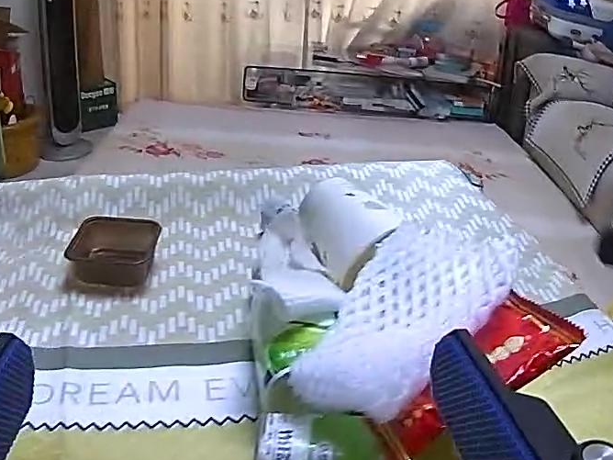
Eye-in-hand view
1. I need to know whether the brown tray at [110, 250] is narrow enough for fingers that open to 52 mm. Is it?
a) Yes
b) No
b
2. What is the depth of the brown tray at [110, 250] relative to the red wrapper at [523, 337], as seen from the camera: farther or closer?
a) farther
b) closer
a
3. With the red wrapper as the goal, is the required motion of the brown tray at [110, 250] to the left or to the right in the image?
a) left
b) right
b
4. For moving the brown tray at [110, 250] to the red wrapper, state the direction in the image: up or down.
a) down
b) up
a
